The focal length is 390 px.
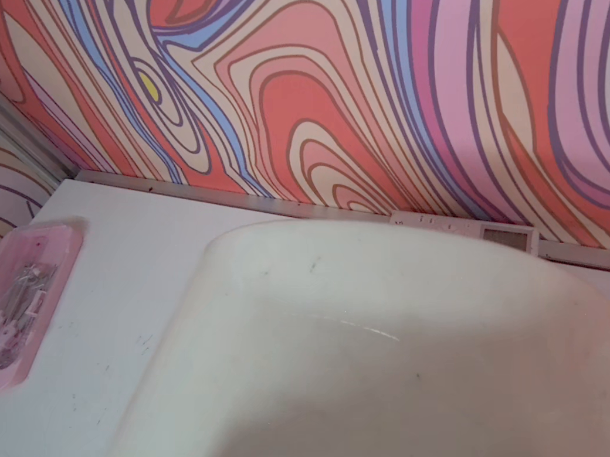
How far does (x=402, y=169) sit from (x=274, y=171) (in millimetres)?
169

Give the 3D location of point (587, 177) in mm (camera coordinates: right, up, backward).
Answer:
(256, 45, -323)

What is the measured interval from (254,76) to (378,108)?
0.415 ft

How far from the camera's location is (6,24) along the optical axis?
0.519m

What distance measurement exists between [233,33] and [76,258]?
0.346 metres

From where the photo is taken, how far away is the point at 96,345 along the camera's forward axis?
47.6 centimetres

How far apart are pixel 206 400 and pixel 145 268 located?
427 millimetres

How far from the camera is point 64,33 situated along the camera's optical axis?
1.618 feet

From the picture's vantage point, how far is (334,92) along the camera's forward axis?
39.1cm

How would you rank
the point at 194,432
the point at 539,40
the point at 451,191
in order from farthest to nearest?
1. the point at 451,191
2. the point at 539,40
3. the point at 194,432

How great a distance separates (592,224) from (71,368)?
567mm

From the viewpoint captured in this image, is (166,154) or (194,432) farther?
(166,154)

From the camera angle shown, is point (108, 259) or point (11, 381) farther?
point (108, 259)

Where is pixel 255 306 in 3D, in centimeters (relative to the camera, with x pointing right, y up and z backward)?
(-1.5, -2.4, -13.4)

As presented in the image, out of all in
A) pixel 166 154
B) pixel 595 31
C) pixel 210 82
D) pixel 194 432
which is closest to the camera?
pixel 194 432

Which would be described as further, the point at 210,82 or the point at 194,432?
the point at 210,82

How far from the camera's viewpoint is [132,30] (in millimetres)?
448

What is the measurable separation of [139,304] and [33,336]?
0.121 metres

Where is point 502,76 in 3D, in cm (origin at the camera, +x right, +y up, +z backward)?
(15.8, 11.3, -30.3)

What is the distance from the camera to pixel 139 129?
568 millimetres

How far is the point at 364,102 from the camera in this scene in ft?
1.255

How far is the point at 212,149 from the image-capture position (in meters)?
0.532

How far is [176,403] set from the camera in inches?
4.97
